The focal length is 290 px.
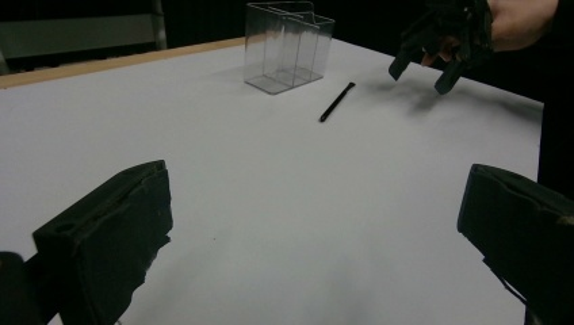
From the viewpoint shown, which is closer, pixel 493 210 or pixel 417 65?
pixel 493 210

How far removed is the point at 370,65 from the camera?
0.557 metres

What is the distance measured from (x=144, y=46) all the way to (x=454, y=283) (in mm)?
2062

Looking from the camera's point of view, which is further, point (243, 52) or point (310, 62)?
point (243, 52)

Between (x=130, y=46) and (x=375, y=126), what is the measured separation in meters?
1.848

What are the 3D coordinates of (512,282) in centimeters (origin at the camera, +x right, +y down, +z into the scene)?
(5.5, 2.9, 7.1)

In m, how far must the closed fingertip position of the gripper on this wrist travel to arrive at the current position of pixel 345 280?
0.101

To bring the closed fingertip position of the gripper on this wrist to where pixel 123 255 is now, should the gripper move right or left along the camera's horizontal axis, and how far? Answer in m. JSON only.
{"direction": "left", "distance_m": 0.047}

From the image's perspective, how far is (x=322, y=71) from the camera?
465 millimetres

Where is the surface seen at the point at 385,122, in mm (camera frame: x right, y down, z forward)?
(125, -51, 374)

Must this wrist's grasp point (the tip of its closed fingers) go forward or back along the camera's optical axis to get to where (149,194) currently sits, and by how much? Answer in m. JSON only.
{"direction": "back", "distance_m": 0.036}

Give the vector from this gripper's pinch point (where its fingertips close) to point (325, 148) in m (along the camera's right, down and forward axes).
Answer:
(0.031, -0.023, 0.194)

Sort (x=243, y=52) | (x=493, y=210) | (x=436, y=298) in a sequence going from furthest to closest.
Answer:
(x=243, y=52) > (x=436, y=298) > (x=493, y=210)

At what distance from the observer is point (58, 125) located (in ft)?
0.924

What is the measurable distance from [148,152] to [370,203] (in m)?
0.201

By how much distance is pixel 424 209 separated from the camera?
0.248 m

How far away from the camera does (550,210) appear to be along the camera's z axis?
2.45 inches

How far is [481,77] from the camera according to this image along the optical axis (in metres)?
0.587

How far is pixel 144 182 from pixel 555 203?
9.7 centimetres

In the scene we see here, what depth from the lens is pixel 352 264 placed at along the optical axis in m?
0.194

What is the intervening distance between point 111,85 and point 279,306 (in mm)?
342

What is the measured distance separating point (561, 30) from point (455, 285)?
38.1cm

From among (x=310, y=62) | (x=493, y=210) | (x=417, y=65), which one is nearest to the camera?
(x=493, y=210)

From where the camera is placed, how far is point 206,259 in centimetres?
18.4

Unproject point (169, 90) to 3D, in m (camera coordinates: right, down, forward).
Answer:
(-0.149, -0.093, 0.372)

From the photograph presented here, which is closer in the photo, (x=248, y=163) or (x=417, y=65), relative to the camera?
(x=248, y=163)

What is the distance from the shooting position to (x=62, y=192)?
21.4cm
